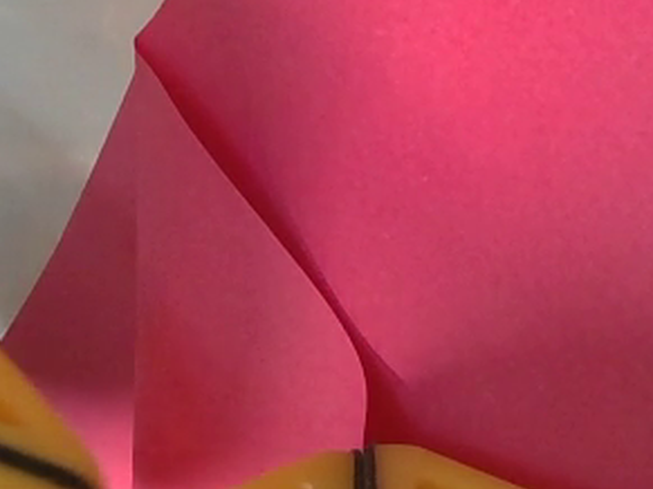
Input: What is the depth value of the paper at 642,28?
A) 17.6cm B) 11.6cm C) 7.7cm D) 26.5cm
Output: C
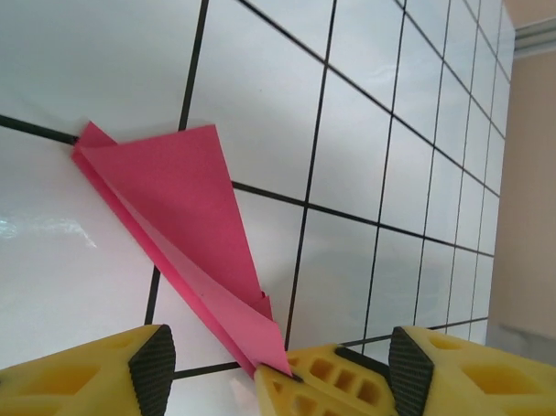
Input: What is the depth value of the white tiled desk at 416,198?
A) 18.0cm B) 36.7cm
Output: B
